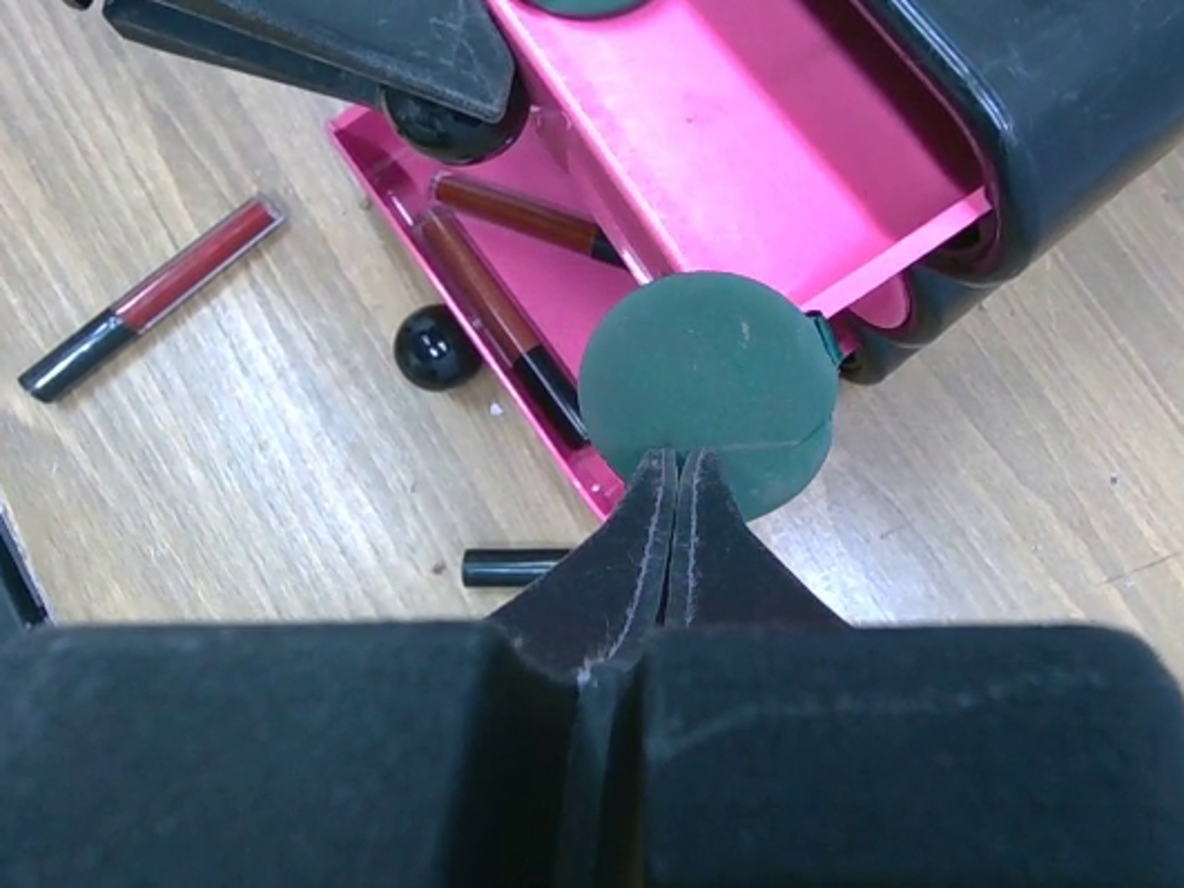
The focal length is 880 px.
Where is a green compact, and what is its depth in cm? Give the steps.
Pixel: (705, 375)
Endpoints: (587, 346), (833, 427)
Apparent size = √((833 - 587)² + (427 - 346)²) = 259 px
True size ≈ 4.3 cm
Depth = focal length · true size / apparent size = 880 · 4.3 / 259 = 14.6 cm
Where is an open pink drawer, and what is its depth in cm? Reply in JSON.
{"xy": [739, 105], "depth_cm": 20.8}
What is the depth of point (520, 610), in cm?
8.3
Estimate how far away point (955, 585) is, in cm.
31.8
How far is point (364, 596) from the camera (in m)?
0.303
